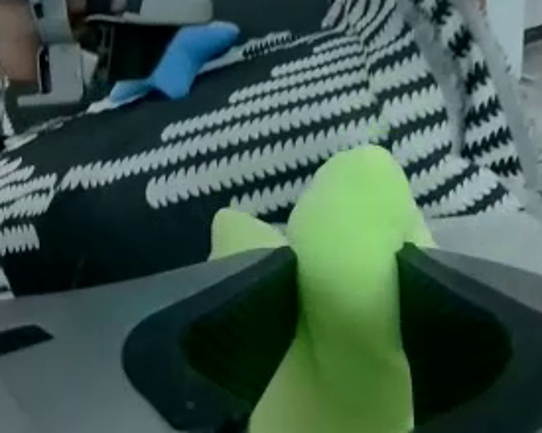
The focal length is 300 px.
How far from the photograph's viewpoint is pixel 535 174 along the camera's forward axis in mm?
395

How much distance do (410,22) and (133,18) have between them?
426mm

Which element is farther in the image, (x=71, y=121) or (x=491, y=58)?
(x=71, y=121)

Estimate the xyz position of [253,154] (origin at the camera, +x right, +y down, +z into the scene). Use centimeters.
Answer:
(-2.8, -9.0, 44.9)

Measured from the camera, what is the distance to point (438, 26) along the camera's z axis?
333 mm

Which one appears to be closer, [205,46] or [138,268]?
[138,268]

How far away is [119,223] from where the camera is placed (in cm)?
49.8

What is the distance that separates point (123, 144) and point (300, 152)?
341 millimetres

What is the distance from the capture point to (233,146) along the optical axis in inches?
18.21

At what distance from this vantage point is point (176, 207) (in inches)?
18.67

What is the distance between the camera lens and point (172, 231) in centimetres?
49.0

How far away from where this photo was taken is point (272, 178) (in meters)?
0.459

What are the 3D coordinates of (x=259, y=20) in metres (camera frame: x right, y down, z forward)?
(-0.060, -0.559, 0.756)

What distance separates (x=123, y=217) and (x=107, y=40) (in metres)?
0.316

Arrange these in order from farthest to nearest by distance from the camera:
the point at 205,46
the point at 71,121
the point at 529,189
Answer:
the point at 71,121, the point at 205,46, the point at 529,189

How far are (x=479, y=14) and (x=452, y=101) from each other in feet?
0.493

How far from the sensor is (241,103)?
20.77 inches
